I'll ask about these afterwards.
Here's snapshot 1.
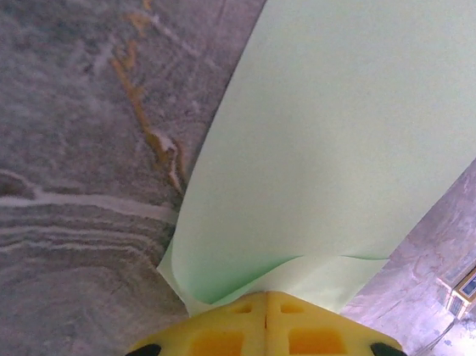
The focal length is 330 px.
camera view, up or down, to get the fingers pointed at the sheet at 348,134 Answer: up
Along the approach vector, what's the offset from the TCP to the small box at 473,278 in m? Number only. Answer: 0.192
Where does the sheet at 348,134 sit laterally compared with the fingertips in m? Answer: 0.018 right
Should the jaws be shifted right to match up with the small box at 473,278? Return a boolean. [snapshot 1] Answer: true
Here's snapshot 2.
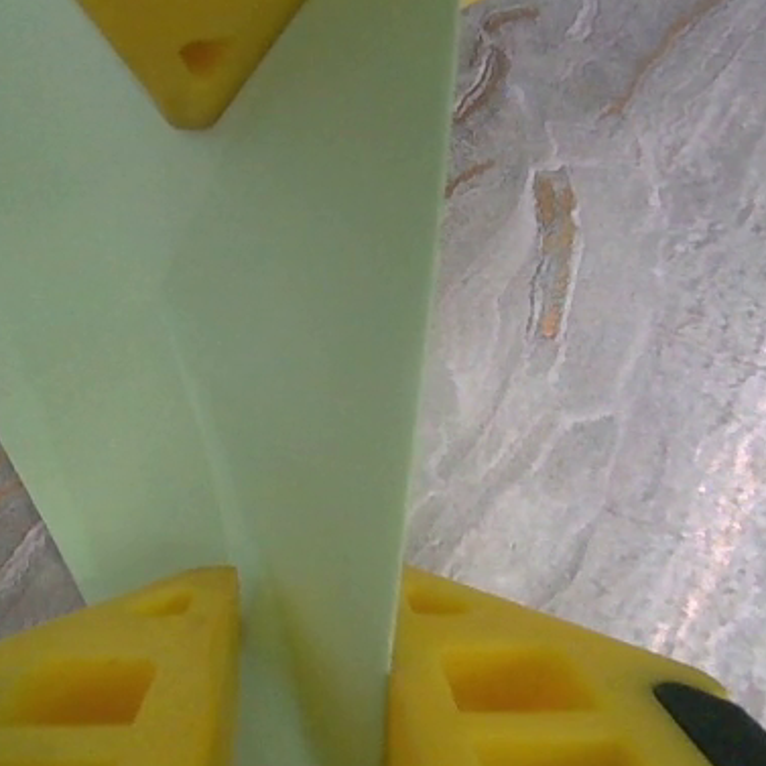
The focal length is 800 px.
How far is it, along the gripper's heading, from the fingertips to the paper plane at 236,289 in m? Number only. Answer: 0.016
